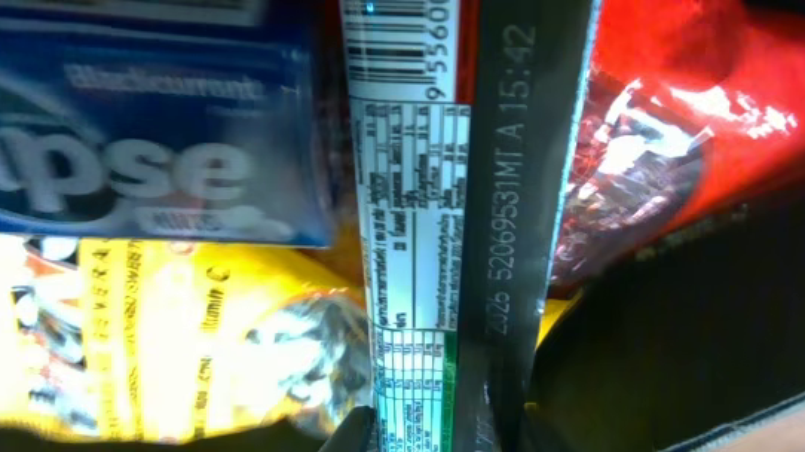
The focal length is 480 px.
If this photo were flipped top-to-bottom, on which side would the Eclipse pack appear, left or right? Left.
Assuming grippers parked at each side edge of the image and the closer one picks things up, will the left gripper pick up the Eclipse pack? Yes.
